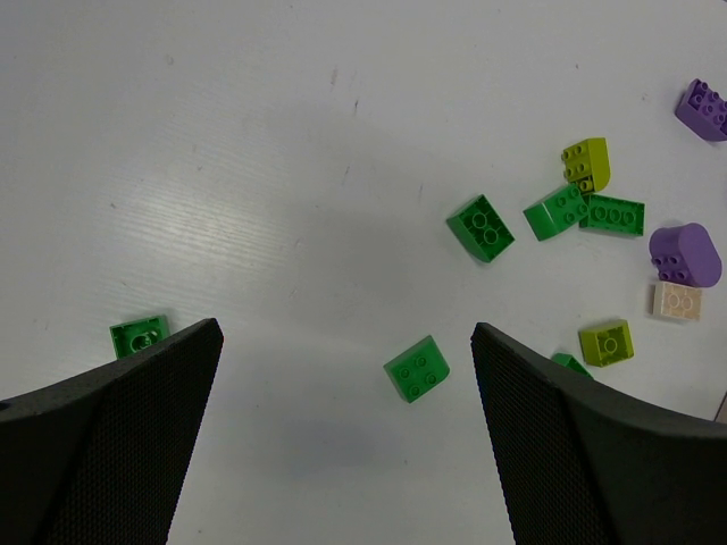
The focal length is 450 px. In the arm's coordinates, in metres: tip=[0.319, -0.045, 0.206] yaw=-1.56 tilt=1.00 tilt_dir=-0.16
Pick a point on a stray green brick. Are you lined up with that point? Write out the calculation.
Stray green brick: pixel (417, 369)
Where the gripper would land if lowered vertically: (288, 322)
Offset right in the image ≈ 0.098 m
Offset up in the image ≈ -0.035 m
Image right, in the arm's axes = (cos(yaw), sin(yaw)) = (cos(-1.56), sin(-1.56)) = (0.011, -1.000)
Image up, in the arm's axes = (-sin(yaw), cos(yaw)) = (1.000, 0.011)
Move = offset right * image right + offset up * image up = 0.098 * (0.011, -1.000) + (-0.035) * (1.000, 0.011) = (-0.034, -0.098) m
Goal = tip + move = (0.319, -0.045) + (-0.034, -0.098) = (0.285, -0.143) m
Distance to move = sqrt((-0.034)^2 + (-0.098)^2) = 0.104 m
Lined up (within 0.02 m)? 0.104 >= 0.02, so no
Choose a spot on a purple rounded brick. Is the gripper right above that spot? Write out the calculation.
Purple rounded brick: pixel (685, 256)
Where the gripper would land if lowered vertically: (288, 322)
Offset right in the image ≈ 0.352 m
Offset up in the image ≈ 0.064 m
Image right, in the arm's axes = (cos(yaw), sin(yaw)) = (cos(-1.56), sin(-1.56)) = (0.011, -1.000)
Image up, in the arm's axes = (-sin(yaw), cos(yaw)) = (1.000, 0.011)
Move = offset right * image right + offset up * image up = 0.352 * (0.011, -1.000) + 0.064 * (1.000, 0.011) = (0.068, -0.351) m
Goal = tip + move = (0.319, -0.045) + (0.068, -0.351) = (0.387, -0.396) m
Distance to move = sqrt(0.068^2 + (-0.351)^2) = 0.358 m
Lined up (within 0.02 m)? 0.358 >= 0.02, so no
